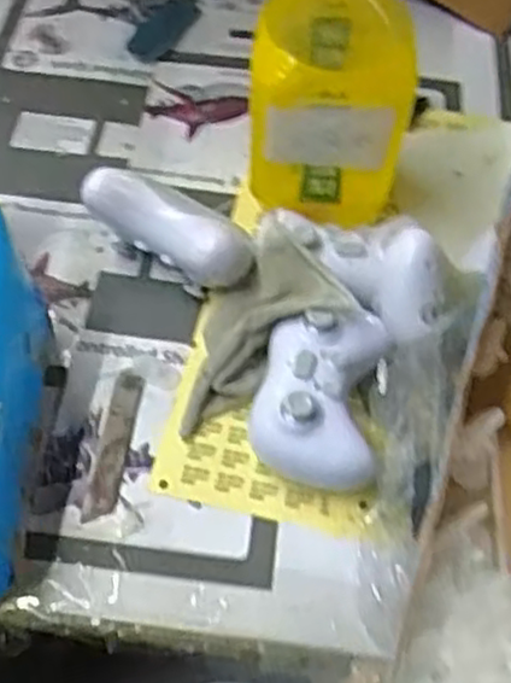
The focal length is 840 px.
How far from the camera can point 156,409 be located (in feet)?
1.640

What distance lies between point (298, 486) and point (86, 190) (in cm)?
22.2

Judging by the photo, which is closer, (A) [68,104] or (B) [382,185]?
(B) [382,185]

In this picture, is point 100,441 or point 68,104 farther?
point 68,104

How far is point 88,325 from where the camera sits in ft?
1.740

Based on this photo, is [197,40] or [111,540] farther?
[197,40]

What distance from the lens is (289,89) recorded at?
18.63 inches

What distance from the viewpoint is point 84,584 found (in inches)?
17.47

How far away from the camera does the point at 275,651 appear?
43.3 cm

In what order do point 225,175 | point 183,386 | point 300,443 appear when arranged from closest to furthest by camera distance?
point 300,443 < point 183,386 < point 225,175

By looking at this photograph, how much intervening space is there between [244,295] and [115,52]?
27.9cm

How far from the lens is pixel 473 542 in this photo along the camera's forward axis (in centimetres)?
34.3

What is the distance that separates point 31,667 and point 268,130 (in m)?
0.934

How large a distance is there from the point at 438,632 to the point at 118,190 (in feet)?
1.058

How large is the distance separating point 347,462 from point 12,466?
176mm

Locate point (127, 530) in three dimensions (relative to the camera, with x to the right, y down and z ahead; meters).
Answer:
(-0.069, 0.101, 0.459)

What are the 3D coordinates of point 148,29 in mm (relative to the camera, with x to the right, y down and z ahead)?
(-89, -261, 693)

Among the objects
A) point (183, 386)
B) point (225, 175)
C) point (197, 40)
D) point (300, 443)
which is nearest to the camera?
point (300, 443)

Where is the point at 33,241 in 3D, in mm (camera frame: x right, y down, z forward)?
(-150, -67, 565)

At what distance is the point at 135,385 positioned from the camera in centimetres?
50.7

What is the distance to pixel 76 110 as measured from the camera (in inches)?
25.23

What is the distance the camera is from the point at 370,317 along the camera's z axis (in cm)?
49.4

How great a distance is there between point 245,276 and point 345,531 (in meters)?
0.165
